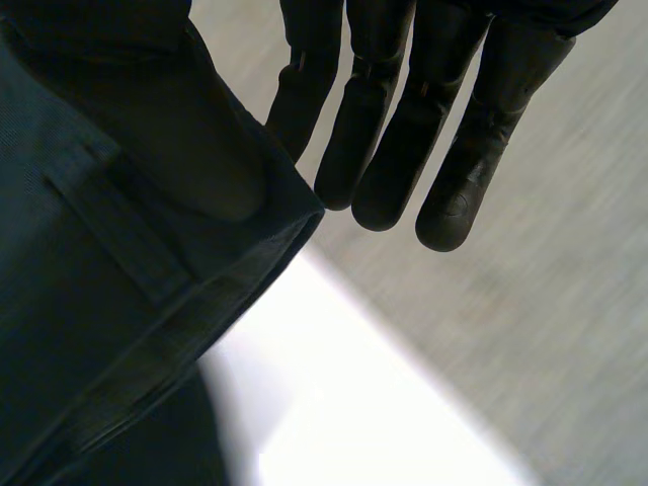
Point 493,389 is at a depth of 58.6 cm.
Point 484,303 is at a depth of 57.3 cm.
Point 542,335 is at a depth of 55.2 cm.
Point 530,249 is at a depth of 54.1 cm.
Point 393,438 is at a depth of 36.5 cm.
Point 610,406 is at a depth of 53.5 cm.
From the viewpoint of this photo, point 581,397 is 54.6 cm away.
